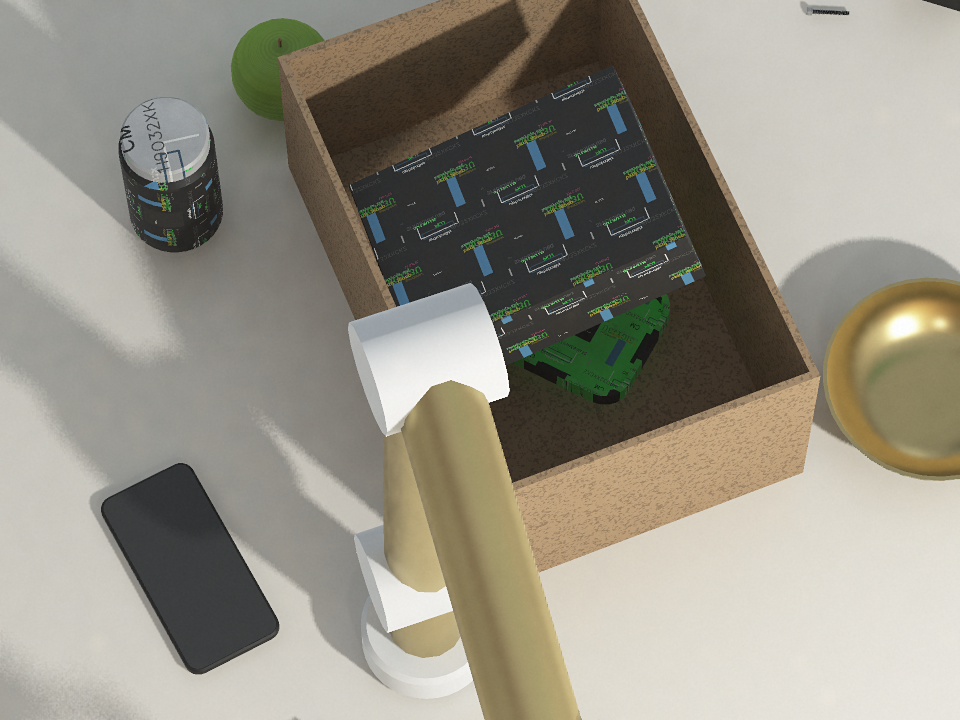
Looking through the camera, the box at column 534, row 217 is about 2.8 m away.
Going straight from the phone at column 190, row 568 to the box at column 534, row 217 covers 0.4 m.
The spot at pixel column 955, row 63 lies at a distance from the jar at column 170, row 174 of about 0.6 m.
The camera is separated from the jar at column 170, row 174 by 2.9 m.
Looking through the camera, the phone at column 190, row 568 is about 2.9 m away.
